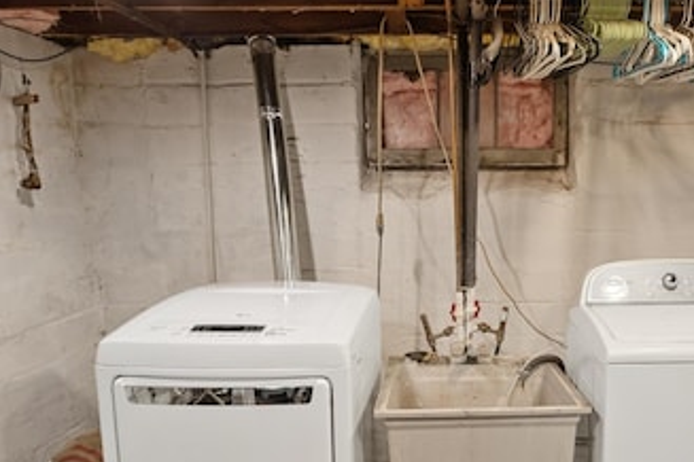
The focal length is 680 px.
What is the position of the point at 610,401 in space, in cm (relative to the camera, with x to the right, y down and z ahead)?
(75, 48, 181)

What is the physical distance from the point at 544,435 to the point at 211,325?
1.02 metres

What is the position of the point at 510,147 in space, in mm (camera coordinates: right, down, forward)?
(707, -359, 2909)

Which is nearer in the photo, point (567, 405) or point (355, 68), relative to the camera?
point (567, 405)

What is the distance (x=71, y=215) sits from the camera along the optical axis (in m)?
3.09

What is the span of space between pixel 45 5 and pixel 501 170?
5.60ft

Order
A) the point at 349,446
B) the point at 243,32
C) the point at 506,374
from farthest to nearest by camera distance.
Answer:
the point at 243,32 > the point at 506,374 > the point at 349,446

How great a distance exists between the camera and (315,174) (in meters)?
3.02

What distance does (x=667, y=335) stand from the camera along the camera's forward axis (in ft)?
6.18

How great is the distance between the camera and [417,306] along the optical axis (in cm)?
298

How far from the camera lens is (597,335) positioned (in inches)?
76.9

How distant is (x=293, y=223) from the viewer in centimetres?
280

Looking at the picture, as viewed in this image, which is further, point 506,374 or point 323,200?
point 323,200

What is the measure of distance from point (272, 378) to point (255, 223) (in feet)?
4.20

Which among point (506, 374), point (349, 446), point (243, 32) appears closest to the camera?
point (349, 446)

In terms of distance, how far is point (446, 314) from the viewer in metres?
2.96

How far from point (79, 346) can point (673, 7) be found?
8.67 ft

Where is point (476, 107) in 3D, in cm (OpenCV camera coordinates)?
(48, -45, 249)

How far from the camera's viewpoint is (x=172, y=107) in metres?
3.14

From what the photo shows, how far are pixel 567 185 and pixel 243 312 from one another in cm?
149

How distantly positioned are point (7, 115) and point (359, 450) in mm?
1765

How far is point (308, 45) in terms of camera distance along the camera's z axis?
3008mm

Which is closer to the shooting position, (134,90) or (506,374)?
(506,374)
